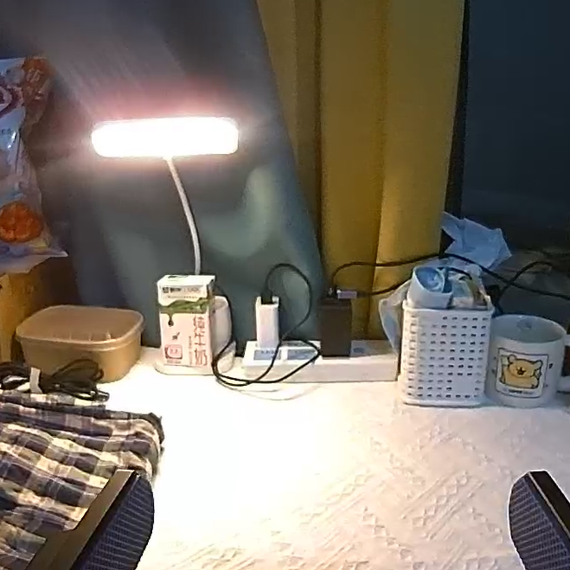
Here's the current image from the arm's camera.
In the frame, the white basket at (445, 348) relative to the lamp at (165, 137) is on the right.
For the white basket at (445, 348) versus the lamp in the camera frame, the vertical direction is down.
